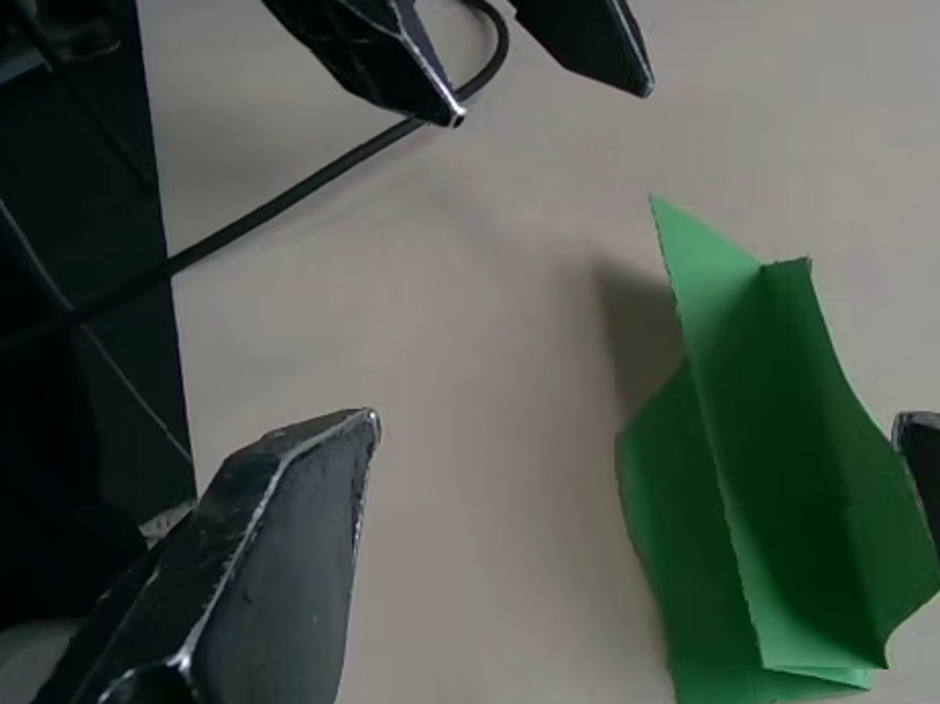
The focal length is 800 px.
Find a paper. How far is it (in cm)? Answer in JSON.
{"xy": [768, 501], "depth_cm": 19.7}
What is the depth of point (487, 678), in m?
0.177
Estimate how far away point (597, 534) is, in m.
0.200
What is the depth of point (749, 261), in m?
0.240
